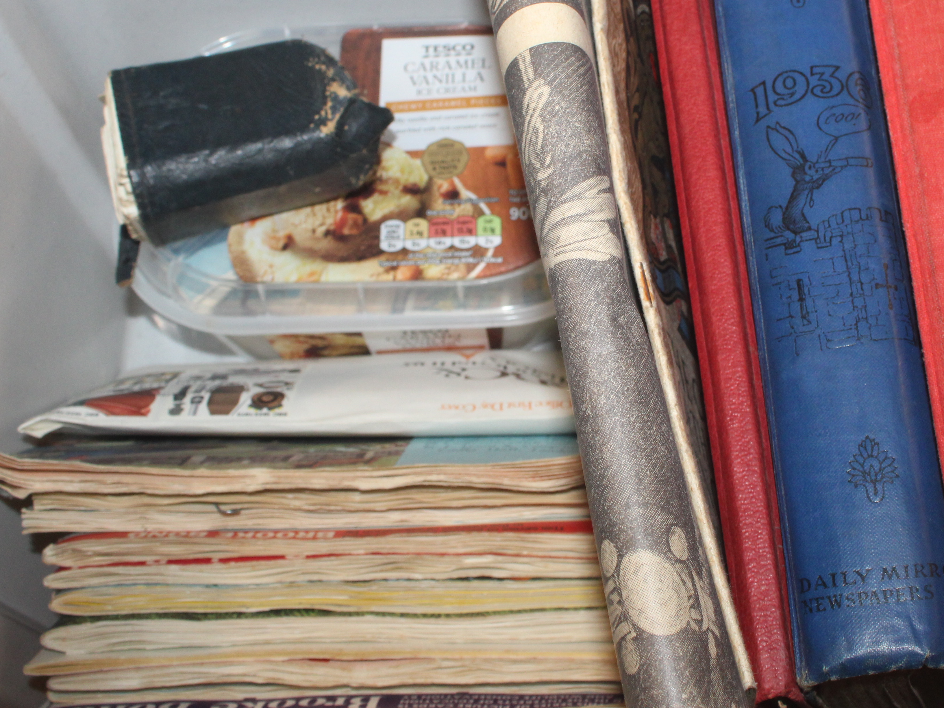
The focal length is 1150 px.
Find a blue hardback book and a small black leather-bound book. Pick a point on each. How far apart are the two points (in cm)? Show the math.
Blue hardback book: pixel (824, 260), depth ≈ 29.1 cm
Small black leather-bound book: pixel (234, 138), depth ≈ 41.5 cm
Difference across the image ≈ 19.6 cm
Depth difference = 41.5 - 29.1 = 12.4 cm
Distance = sqrt(difference across the image^2 + depth difference^2) = sqrt(19.6^2 + 12.4^2) = 23.2 cm
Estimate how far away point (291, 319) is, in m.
0.444
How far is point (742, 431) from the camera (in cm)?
28.8
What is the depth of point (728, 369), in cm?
29.1
